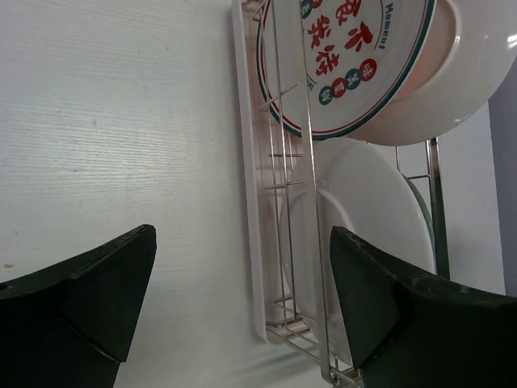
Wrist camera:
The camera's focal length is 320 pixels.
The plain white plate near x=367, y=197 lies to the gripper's right.
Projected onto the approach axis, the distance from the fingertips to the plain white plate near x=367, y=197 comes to 6.2 centimetres.
